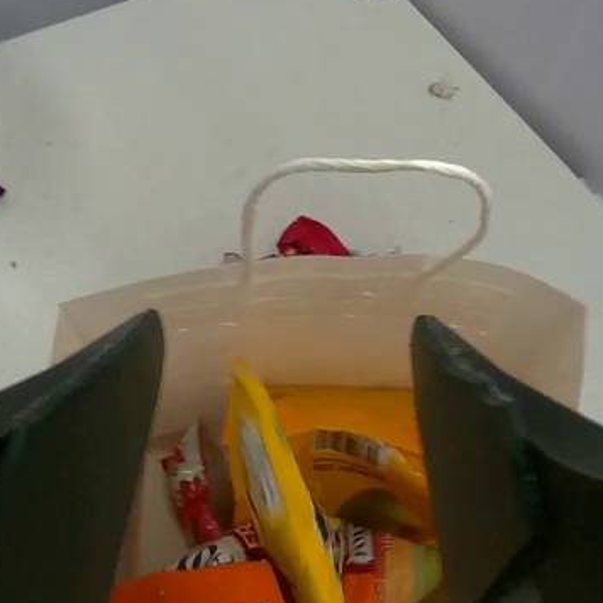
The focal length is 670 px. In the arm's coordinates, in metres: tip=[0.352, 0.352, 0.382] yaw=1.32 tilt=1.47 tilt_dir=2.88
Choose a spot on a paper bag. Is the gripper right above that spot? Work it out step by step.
Paper bag: pixel (310, 319)
Going straight down, the gripper lands at: (256, 570)
Offset right in the image ≈ 0.017 m
Offset up in the image ≈ 0.078 m
Image right, in the arm's axes = (cos(yaw), sin(yaw)) = (cos(1.32), sin(1.32)) = (0.248, 0.969)
Image up, in the arm's axes = (-sin(yaw), cos(yaw)) = (-0.969, 0.248)
Move = offset right × image right + offset up × image up = 0.017 × (0.248, 0.969) + 0.078 × (-0.969, 0.248) = (-0.071, 0.036) m
Goal = tip + move = (0.352, 0.352) + (-0.071, 0.036) = (0.281, 0.388) m
Length of the move = √((-0.071)² + 0.036²) = 0.080 m
Lined up (within 0.02 m)? 0.080 ≥ 0.02, so no
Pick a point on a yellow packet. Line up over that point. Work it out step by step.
Yellow packet: pixel (297, 539)
Going straight down, the gripper lands at: (256, 570)
Offset right in the image ≈ 0.013 m
Offset up in the image ≈ -0.017 m (as if seen from straight overhead; perspective puts the point's pixel above the landing spot)
Image right, in the arm's axes = (cos(yaw), sin(yaw)) = (cos(1.32), sin(1.32)) = (0.248, 0.969)
Image up, in the arm's axes = (-sin(yaw), cos(yaw)) = (-0.969, 0.248)
Move = offset right × image right + offset up × image up = 0.013 × (0.248, 0.969) + (-0.017) × (-0.969, 0.248) = (0.020, 0.008) m
Goal = tip + move = (0.352, 0.352) + (0.020, 0.008) = (0.372, 0.360) m
Length of the move = √(0.020² + 0.008²) = 0.022 m
Already lined up (within 0.02 m)? 0.022 ≥ 0.02, so no
